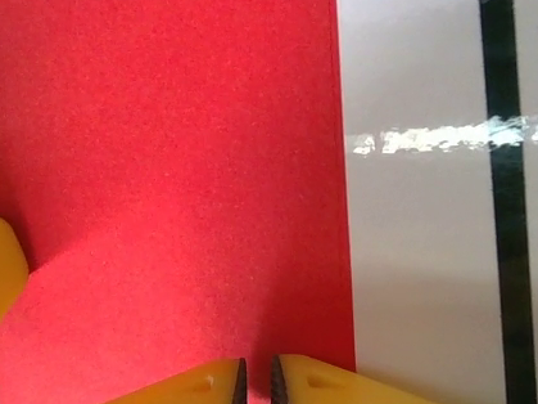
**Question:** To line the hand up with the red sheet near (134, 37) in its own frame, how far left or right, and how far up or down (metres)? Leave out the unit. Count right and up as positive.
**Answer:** -0.022, 0.057

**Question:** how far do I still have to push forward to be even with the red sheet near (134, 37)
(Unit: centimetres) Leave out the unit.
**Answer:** 2.5

